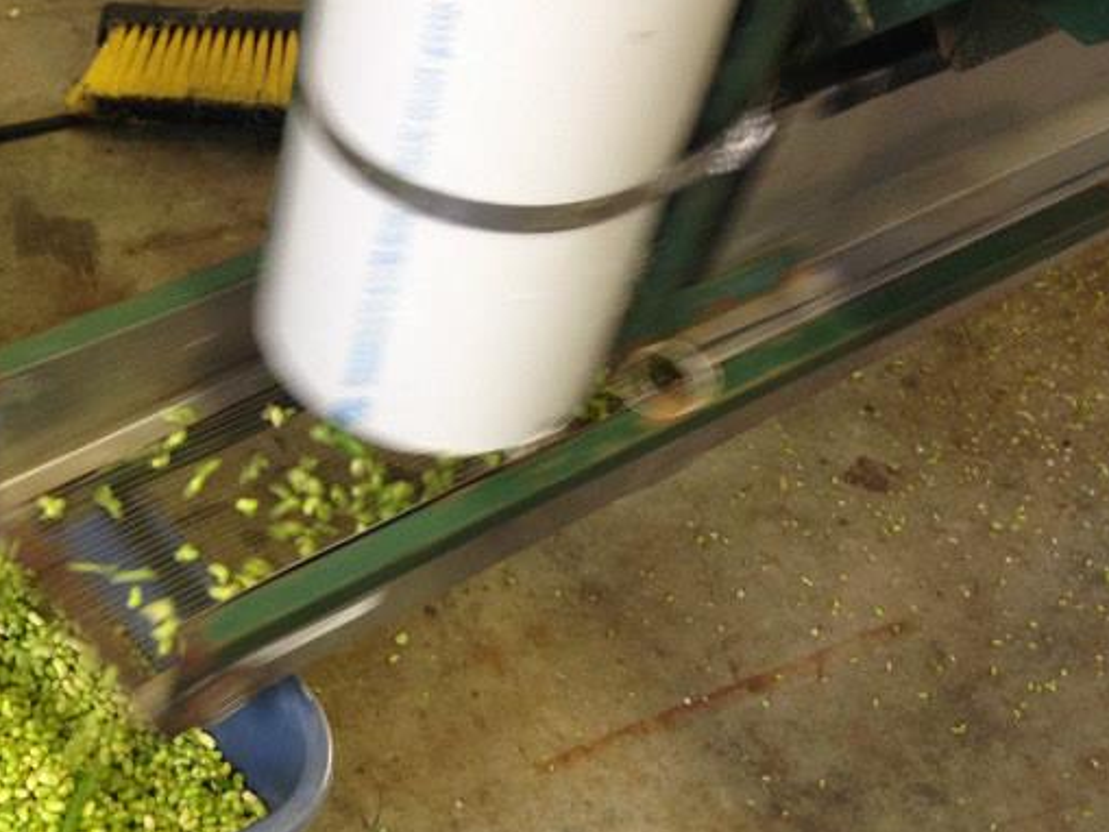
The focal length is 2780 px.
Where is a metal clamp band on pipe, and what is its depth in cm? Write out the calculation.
Location: (552, 216)
Edges: (360, 177), (765, 147)
Size in pixels = sqrt((765 - 360)**2 + (177 - 147)**2) = 406 px
Physical size ~ 20.3 cm
Distance = focal length * physical size / size in pixels = 2780 * 20.3 / 406 = 139.0 cm
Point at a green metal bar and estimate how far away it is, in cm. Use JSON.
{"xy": [641, 430], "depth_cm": 154.1}
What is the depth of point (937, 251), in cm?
168.2
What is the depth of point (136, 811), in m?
1.870
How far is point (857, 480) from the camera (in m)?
2.432
